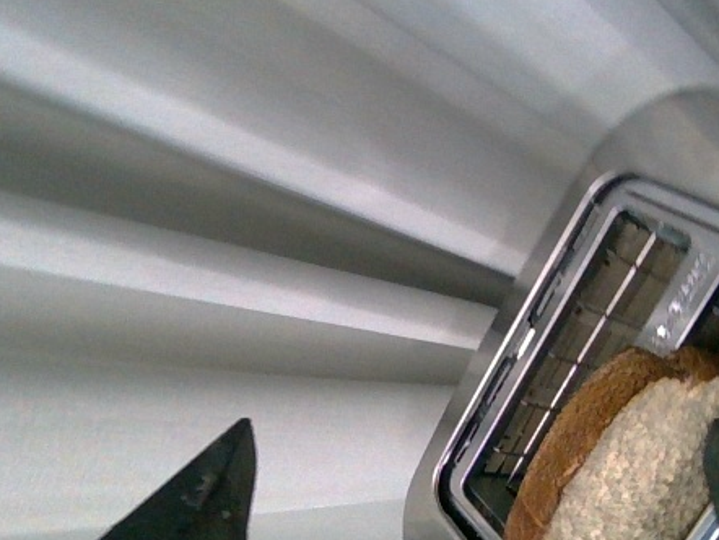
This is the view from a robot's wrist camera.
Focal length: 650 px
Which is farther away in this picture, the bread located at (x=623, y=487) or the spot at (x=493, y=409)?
spot at (x=493, y=409)
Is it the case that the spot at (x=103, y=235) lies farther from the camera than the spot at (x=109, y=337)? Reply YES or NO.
NO
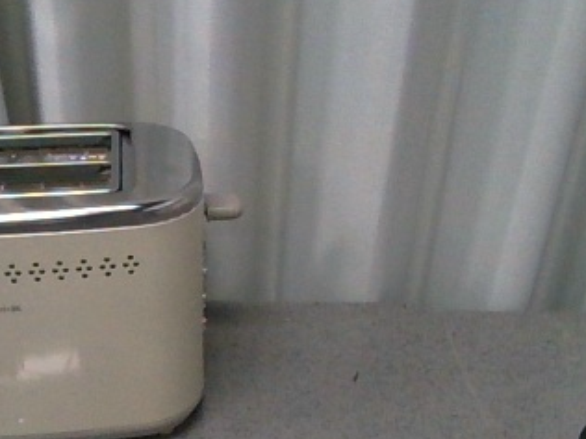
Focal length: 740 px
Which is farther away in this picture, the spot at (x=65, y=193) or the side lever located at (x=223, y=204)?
side lever located at (x=223, y=204)
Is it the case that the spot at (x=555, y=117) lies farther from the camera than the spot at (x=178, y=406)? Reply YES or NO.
YES
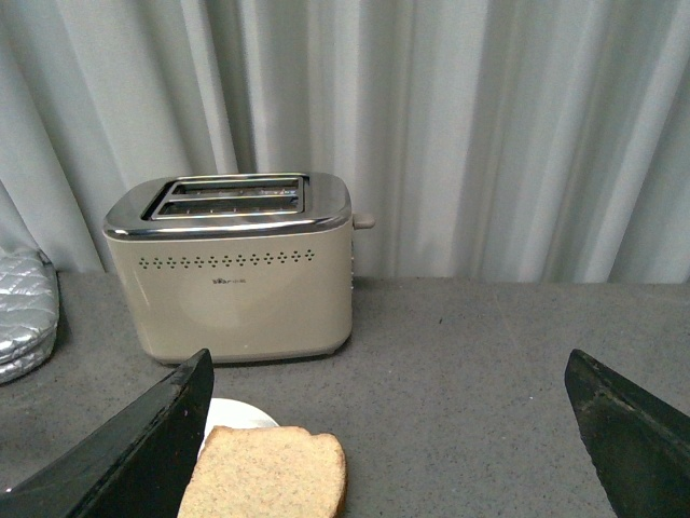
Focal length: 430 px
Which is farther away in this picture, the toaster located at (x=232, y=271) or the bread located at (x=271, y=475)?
toaster
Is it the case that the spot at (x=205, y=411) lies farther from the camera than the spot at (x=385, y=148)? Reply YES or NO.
NO
